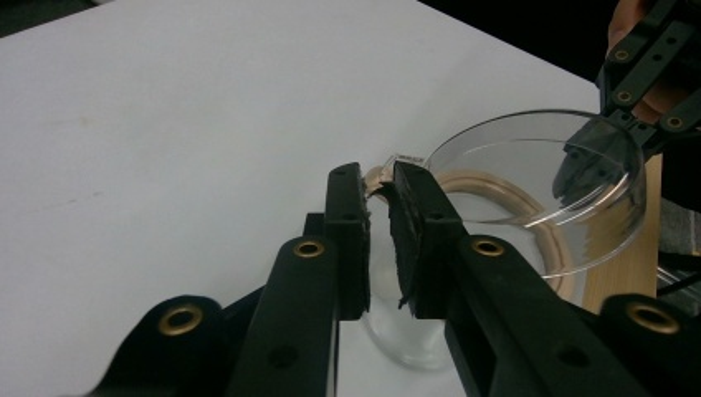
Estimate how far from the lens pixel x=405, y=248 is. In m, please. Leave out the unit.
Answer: 0.094
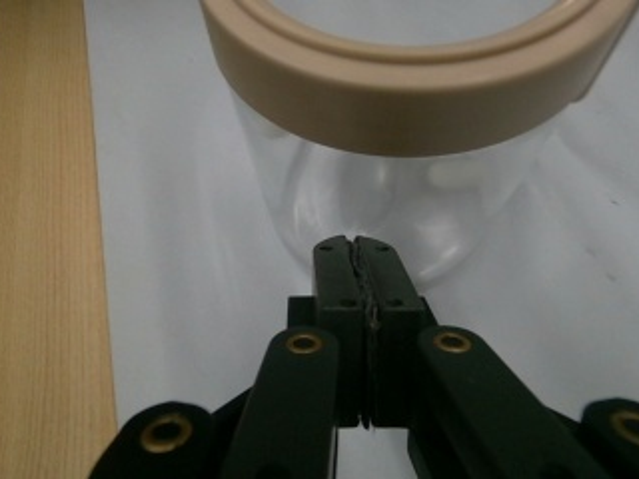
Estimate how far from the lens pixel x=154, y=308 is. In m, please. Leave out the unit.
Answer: 0.148
